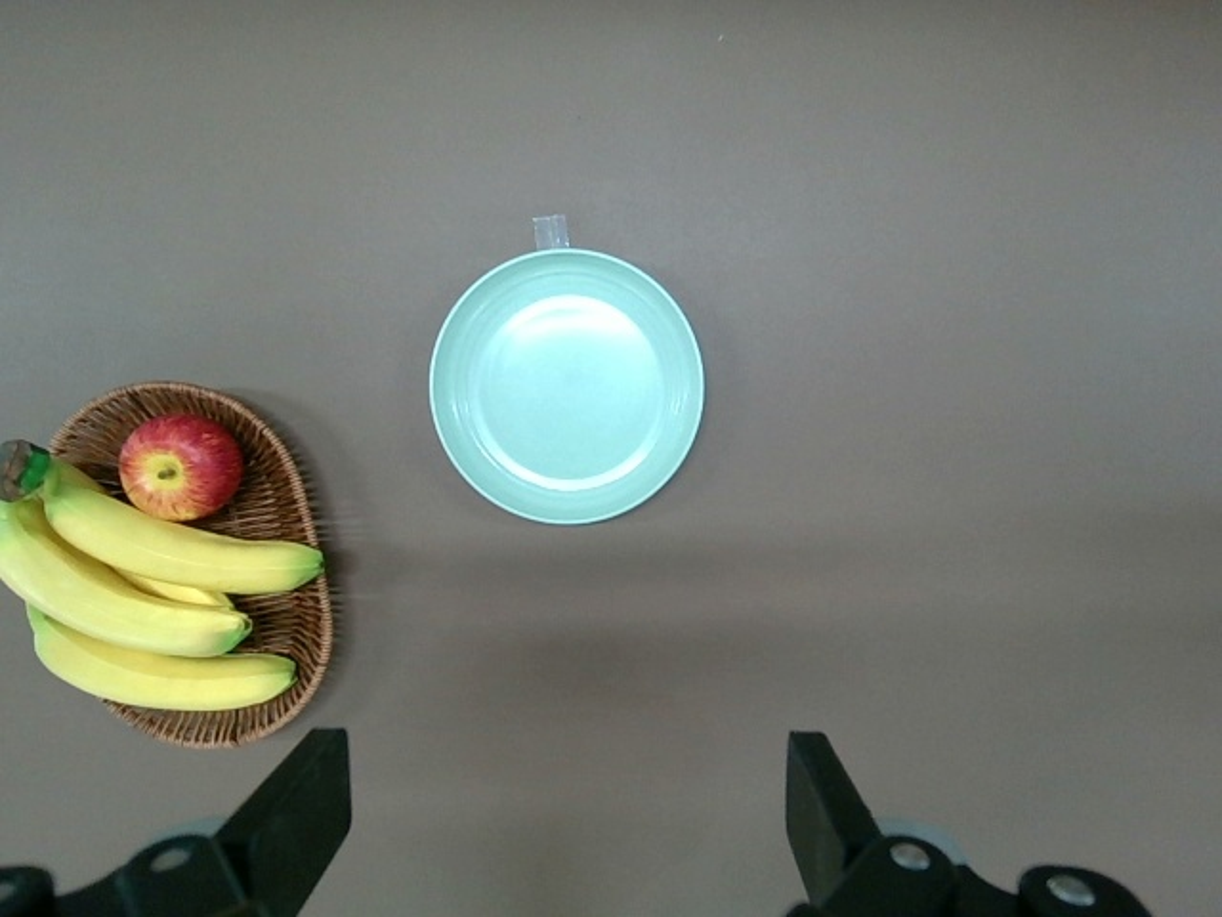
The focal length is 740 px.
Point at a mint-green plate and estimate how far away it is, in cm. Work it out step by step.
Location: (566, 373)
Endpoints: (430, 385), (703, 385)
Size in the image = 703 - 430 = 273 px
Real size ≈ 19.8 cm
Distance from the camera = focal length * real size / size in the image = 740 * 19.8 / 273 = 53.7 cm
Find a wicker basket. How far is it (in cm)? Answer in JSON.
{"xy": [270, 507], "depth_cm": 56.1}
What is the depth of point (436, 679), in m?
0.586
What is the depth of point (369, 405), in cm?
56.4
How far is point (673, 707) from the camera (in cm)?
58.3
